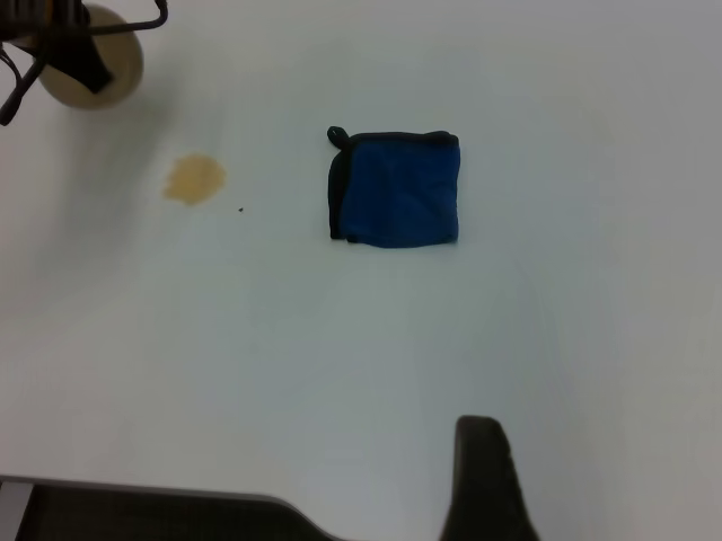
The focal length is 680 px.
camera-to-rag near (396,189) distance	57.7 cm.
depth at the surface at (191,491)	46.7 cm.
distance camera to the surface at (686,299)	52.6 cm.
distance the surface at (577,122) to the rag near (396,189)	18.3 cm.
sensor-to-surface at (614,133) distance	61.3 cm.
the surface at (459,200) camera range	58.4 cm.
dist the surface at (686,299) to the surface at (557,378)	12.3 cm.
